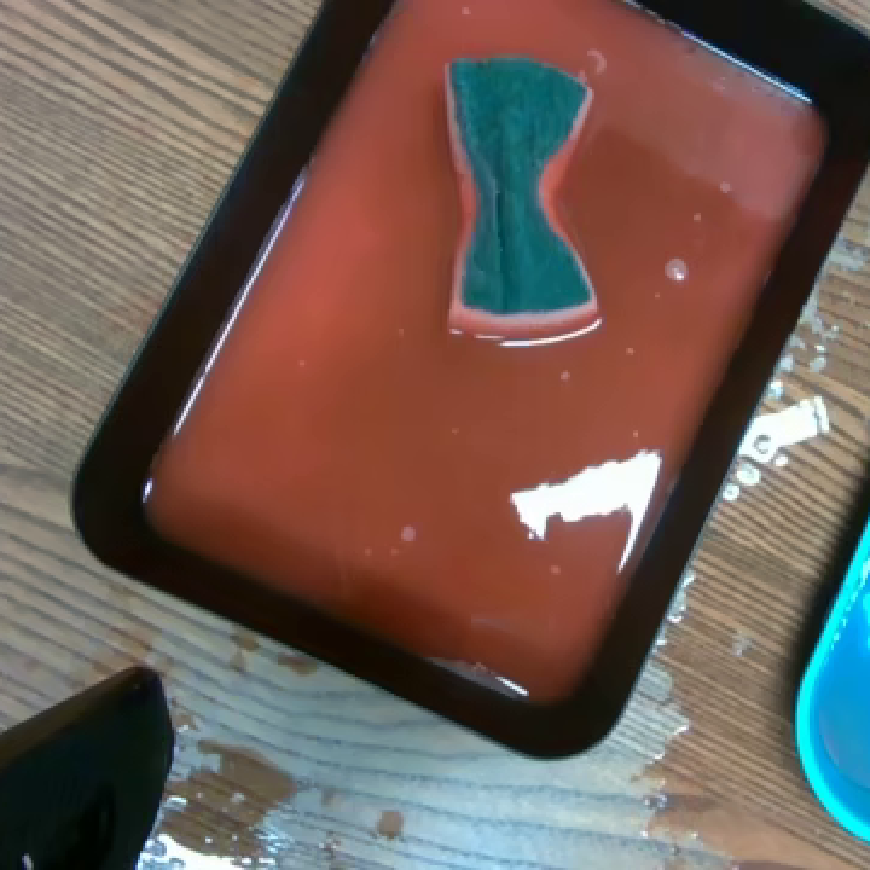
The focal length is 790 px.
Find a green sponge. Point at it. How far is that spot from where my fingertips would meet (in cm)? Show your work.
Where the fingertips would meet: pixel (543, 715), depth ≈ 9.5 cm
Green sponge: pixel (513, 201), depth ≈ 26.6 cm
Forward = object depth − fingertip depth = 26.6 − 9.5 = 17.1 cm
Right of the fingertips ≈ -1.2 cm
Down from the fingertips ≈ -11.3 cm
Total distance = √(forward² + right² + down²) = √(17.1² + (-1.2)² + (-11.3)²) = 20.5 cm
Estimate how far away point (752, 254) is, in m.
0.299
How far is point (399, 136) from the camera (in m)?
0.287
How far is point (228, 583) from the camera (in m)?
0.268
